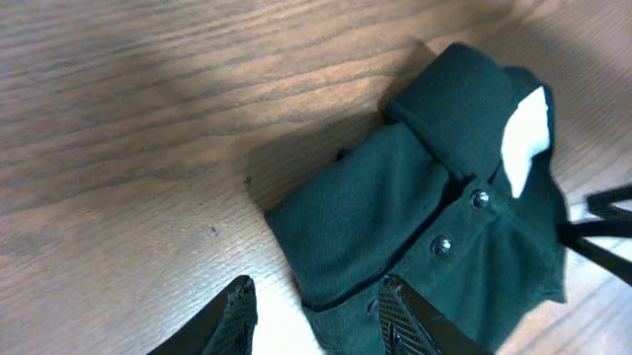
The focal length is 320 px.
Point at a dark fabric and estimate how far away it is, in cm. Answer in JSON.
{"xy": [358, 222], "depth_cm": 18.0}
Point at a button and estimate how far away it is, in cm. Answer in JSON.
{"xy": [441, 243], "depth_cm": 17.6}
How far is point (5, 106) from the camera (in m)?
0.175
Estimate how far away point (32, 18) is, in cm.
18.5
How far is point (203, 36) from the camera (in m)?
0.214
